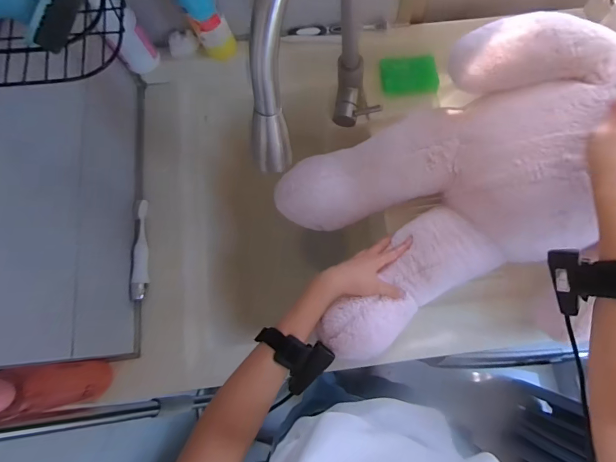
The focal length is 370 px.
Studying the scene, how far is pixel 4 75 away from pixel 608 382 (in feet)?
2.214

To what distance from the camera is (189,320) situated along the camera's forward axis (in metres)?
0.633

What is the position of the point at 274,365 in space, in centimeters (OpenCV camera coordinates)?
(-3.9, 16.7, 46.6)

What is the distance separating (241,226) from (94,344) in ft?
1.295

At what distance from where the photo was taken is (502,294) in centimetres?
66.7

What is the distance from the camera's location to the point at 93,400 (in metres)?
0.568

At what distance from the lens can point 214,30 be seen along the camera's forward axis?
0.645m

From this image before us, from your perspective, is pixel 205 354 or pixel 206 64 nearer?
pixel 205 354

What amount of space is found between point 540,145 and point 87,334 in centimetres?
65.1

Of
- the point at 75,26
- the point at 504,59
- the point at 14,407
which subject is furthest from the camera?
the point at 504,59

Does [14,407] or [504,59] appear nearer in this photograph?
[14,407]

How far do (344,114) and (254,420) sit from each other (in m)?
0.504

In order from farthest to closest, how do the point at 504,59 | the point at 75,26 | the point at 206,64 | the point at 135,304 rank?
1. the point at 206,64
2. the point at 135,304
3. the point at 504,59
4. the point at 75,26

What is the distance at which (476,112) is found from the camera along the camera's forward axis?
1.778 feet

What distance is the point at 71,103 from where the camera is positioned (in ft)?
1.818

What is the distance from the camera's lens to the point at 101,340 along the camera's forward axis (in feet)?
1.796

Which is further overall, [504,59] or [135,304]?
[135,304]

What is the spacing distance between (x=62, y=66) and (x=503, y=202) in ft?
1.819

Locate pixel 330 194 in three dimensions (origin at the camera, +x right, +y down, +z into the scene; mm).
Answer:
(39, -61, 617)

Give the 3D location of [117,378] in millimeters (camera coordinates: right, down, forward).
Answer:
(-295, 231, 608)

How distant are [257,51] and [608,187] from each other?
0.378 m

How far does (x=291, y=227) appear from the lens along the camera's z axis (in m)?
0.921

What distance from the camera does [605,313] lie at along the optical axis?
348mm
